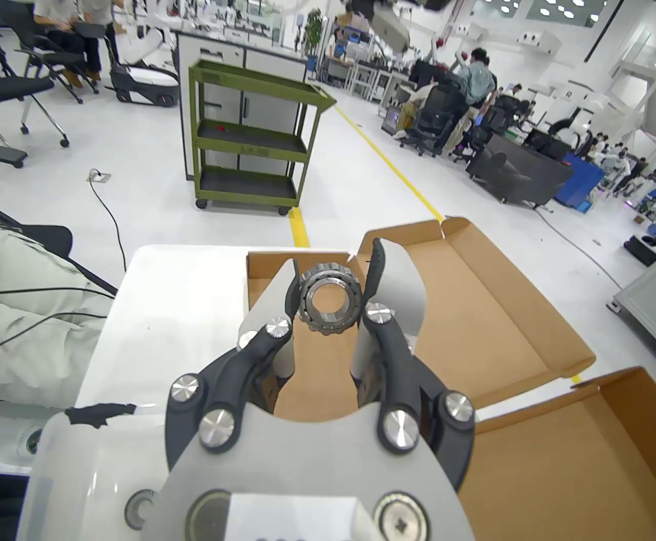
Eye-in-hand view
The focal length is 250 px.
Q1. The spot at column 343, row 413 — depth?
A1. ~352 mm.

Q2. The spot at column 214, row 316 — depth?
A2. ~422 mm.

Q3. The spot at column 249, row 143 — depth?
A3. ~1311 mm.

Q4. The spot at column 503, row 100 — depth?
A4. ~2818 mm.

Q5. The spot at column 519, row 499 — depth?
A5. ~219 mm.

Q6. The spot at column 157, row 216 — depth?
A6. ~1367 mm.

